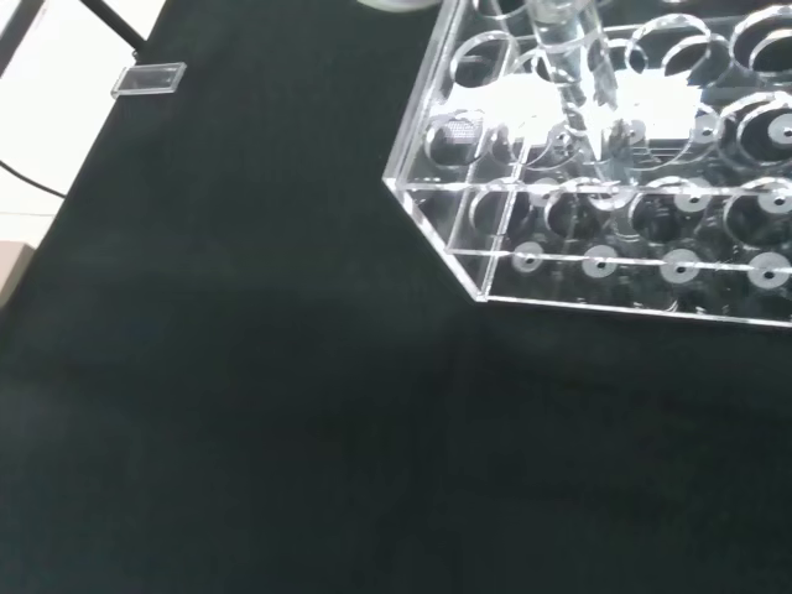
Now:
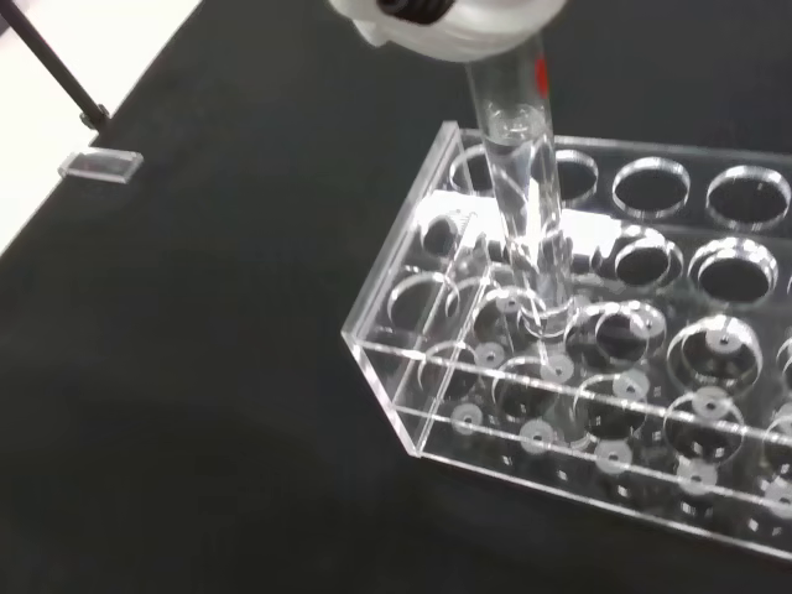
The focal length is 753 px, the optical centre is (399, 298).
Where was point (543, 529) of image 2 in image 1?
[615, 346]
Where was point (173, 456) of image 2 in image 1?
[258, 335]
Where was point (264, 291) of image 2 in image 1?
[317, 171]
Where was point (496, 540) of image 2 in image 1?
[570, 363]
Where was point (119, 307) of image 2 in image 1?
[187, 210]
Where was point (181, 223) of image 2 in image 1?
[230, 120]
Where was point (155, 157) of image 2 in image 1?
[196, 61]
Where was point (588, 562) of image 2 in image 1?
[663, 370]
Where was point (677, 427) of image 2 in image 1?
[745, 227]
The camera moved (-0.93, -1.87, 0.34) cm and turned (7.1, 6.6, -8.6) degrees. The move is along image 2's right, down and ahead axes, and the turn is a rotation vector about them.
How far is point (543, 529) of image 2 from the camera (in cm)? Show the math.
In image 1: (615, 346)
Lens distortion: small
With the camera's turn undone = (615, 346) rotated by (-7.1, -6.6, 8.6) degrees = (511, 464)
Shift in y = 464 - 529 = -65 px
Pixels from centre = 464 - 298 = 166 px
Depth = (focal length · move down - pixels from centre · move ahead) / shift = (753 · (-1.87) - 166 · 0.34) / (-65) = (-1408.11 - 56.44) / (-65) = -1464.55 / (-65) = 22.5 cm
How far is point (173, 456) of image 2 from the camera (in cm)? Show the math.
In image 1: (258, 335)
Lens distortion: small
With the camera's turn undone = (258, 335) rotated by (-7.1, -6.6, 8.6) degrees = (152, 403)
Shift in y = 403 - 456 = -53 px
Pixels from centre = 403 - 298 = 105 px
Depth = (focal length · move down - pixels from centre · move ahead) / shift = (753 · (-1.87) - 105 · 0.34) / (-53) = (-1408.11 - 35.7) / (-53) = -1443.81 / (-53) = 27.2 cm
